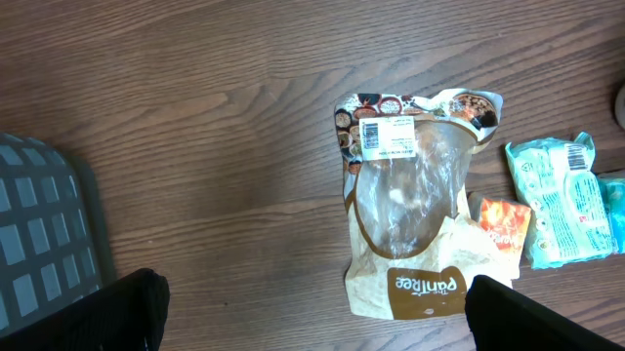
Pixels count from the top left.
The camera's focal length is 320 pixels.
1. In terms of the image's left and right, which way does the white label at (387, 132) go to reach the teal packet at (569, 238)?
right
2. I need the image direction: is the teal packet at (569, 238) up or down from the white label at (387, 132) in this shot?
down
